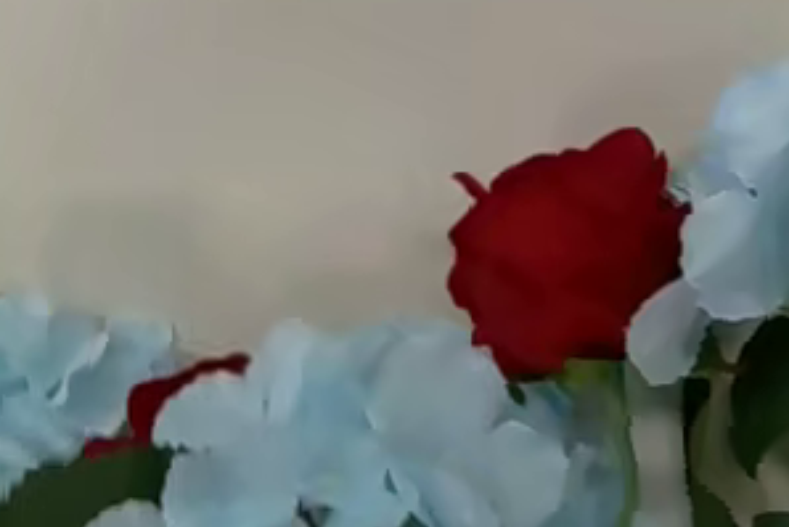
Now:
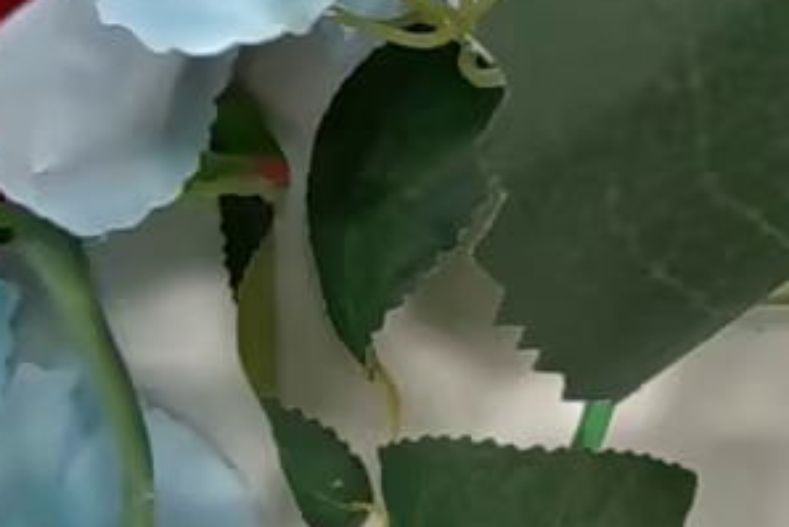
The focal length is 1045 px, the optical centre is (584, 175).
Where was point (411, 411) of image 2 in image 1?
[772, 501]
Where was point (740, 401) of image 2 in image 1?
out of view
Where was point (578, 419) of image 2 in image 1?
out of view
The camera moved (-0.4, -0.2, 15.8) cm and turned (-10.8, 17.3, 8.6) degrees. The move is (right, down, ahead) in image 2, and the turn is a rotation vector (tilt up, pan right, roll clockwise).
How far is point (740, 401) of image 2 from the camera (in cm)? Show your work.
In image 1: out of view, so can't triangulate
Depth by eye: about 16.8 cm
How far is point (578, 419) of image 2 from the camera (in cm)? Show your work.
In image 1: out of view, so can't triangulate
Depth by eye: about 17.0 cm
